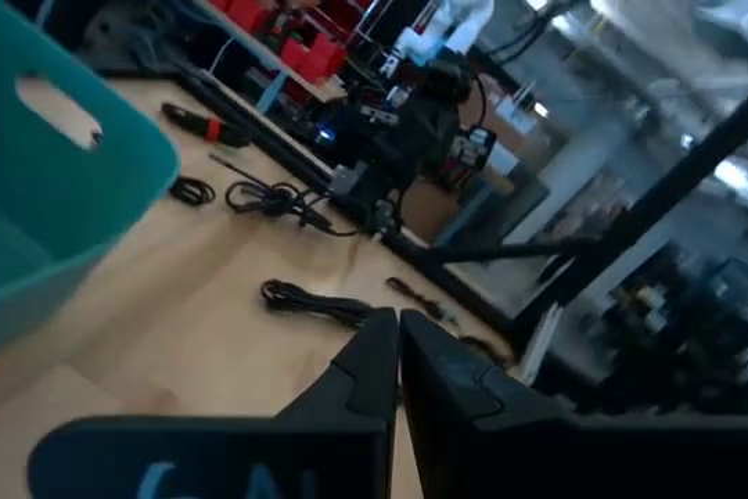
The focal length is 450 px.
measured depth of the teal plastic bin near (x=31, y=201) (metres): 0.291
